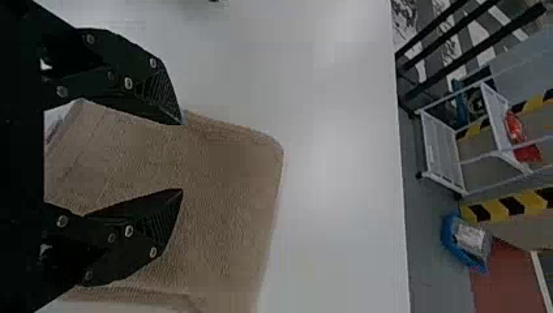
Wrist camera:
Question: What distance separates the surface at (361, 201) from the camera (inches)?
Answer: roughly 15.4 in

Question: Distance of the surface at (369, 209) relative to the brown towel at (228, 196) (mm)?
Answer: roughly 212 mm

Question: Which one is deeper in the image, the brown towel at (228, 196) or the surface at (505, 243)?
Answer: the surface at (505, 243)

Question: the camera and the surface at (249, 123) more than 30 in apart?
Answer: no

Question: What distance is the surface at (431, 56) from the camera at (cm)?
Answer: roughly 270.9 cm

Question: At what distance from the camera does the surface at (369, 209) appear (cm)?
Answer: roughly 39.3 cm

